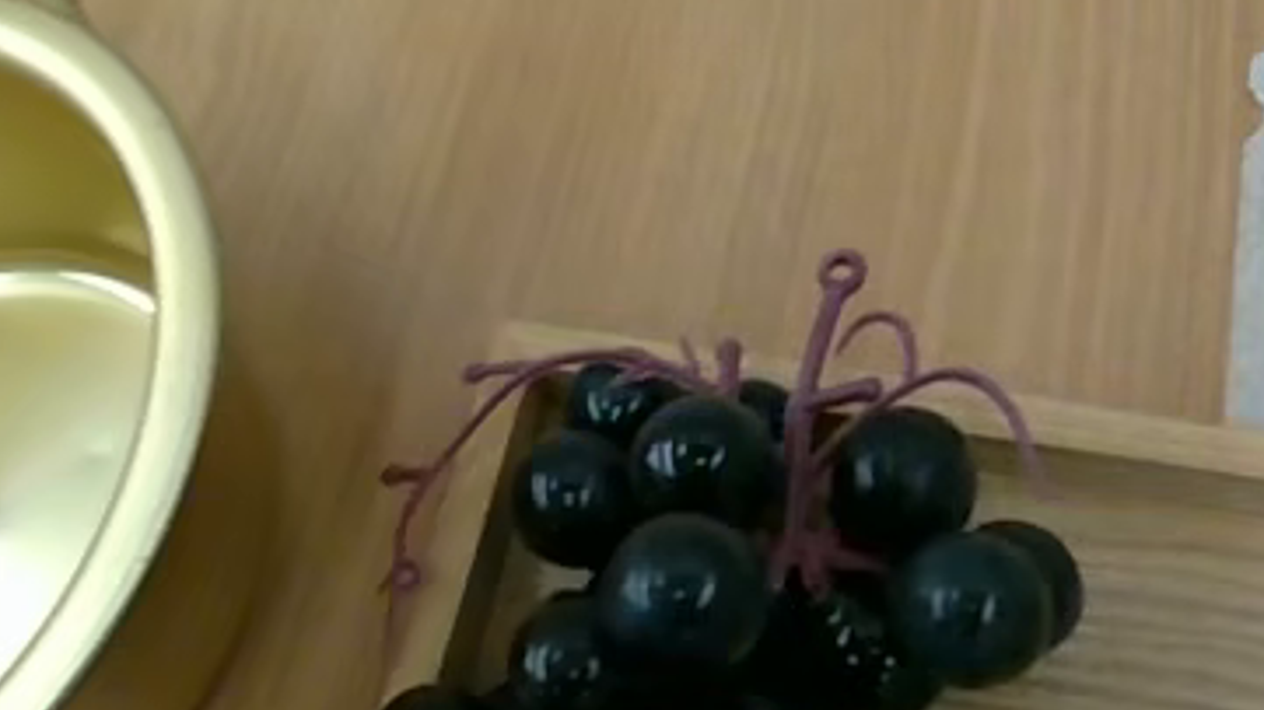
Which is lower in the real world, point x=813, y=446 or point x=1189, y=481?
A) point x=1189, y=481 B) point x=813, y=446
A)
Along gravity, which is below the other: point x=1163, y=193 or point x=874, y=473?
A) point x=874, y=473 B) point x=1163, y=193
B)
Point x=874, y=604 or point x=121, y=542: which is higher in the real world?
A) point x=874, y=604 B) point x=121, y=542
B)
